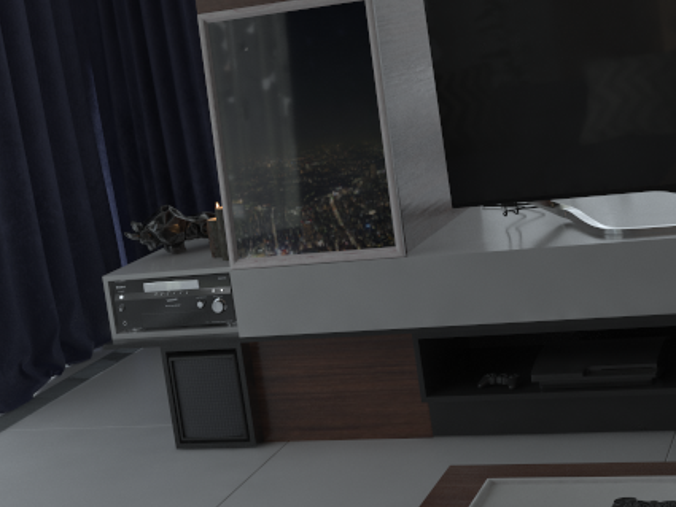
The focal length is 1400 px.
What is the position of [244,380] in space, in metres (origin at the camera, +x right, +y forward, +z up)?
(-0.26, 3.90, -0.35)

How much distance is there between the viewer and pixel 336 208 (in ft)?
12.2

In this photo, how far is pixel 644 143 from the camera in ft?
11.8

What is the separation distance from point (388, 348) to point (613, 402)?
601mm

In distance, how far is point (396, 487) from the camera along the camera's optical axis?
11.4 feet

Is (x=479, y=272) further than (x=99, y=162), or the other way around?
(x=99, y=162)

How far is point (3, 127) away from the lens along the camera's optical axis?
4.89 metres

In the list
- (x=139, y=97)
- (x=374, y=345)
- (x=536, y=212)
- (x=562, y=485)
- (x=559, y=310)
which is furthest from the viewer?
(x=139, y=97)

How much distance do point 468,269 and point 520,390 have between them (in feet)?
1.13

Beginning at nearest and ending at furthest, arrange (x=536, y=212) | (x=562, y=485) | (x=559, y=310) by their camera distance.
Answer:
(x=562, y=485)
(x=559, y=310)
(x=536, y=212)

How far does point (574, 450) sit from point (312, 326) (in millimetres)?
759

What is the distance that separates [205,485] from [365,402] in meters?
0.49

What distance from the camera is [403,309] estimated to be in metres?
3.70

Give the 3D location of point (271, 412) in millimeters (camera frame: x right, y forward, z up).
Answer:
(-187, 3957, -440)

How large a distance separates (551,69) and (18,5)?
2201 millimetres

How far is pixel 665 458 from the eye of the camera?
3.41 metres

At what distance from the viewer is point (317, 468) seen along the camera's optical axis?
3.70m

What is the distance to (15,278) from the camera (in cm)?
499

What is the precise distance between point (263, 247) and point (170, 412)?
57 cm

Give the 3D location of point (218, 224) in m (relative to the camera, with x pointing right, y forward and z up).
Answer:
(-0.34, 3.99, 0.08)

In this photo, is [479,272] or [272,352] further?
[272,352]

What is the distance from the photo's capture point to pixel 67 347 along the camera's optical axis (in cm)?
526
